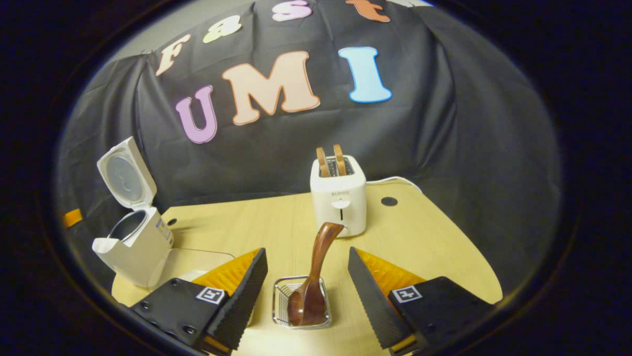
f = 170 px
How far off is point (207,219) from whoever took this picture? Answer in centimetres. No need to be exact. Format: JSON
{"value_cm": 52}

Please tell me the depth of point (202,290) as seen from the camera. Answer in centimetres. No need to be exact. Format: JSON
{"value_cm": 6}

I want to know how far point (273,112) is from the camera. Answer in centimetres. No need to be exact. Format: JSON
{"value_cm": 62}

If you stretched a string from point (340,238) straight to point (271,137), how long would it be? Answer in centimetres. No need to be exact. Format: JSON
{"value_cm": 51}

Less than 17 centimeters from the camera: is that where point (305,267) is? Format: JSON
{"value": false}

For this image, determine the depth of point (319,116). Answer in centimetres. No need to be exact. Format: JSON
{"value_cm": 62}

